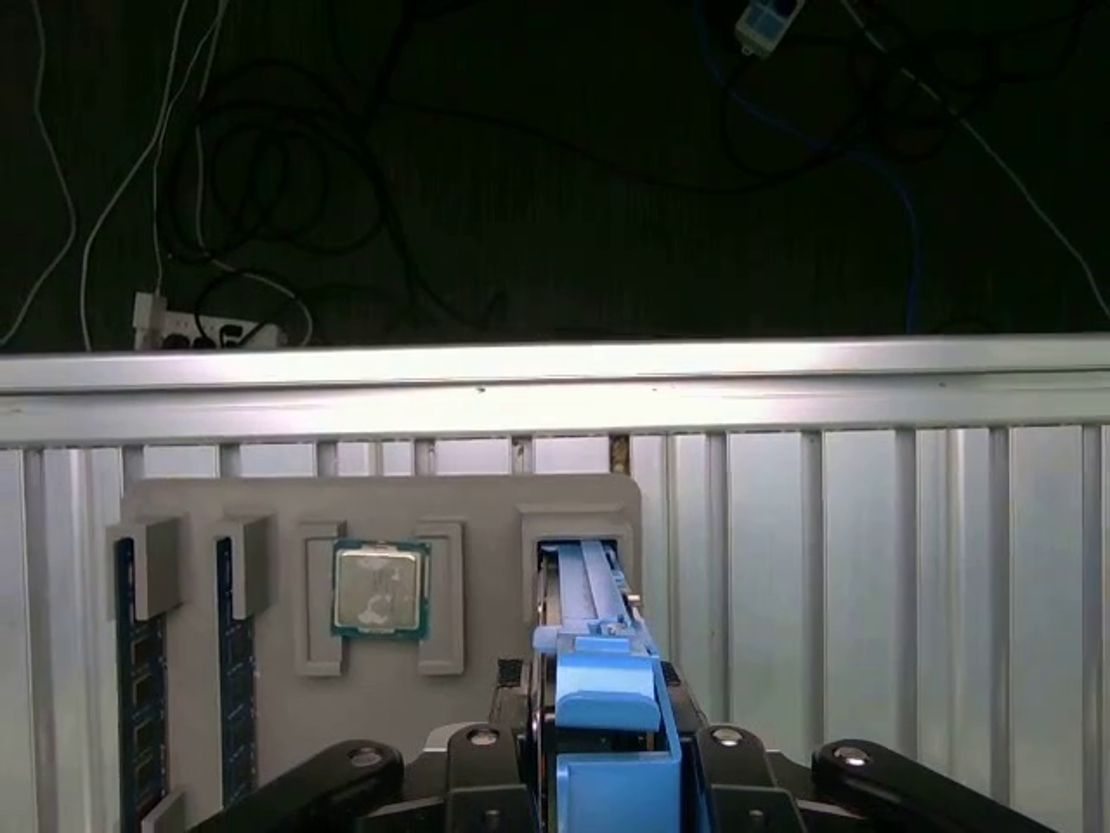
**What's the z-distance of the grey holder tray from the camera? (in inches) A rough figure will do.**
11 inches

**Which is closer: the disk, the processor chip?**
the disk

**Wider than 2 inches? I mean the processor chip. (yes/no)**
no

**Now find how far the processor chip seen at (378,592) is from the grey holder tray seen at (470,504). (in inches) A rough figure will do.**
2 inches

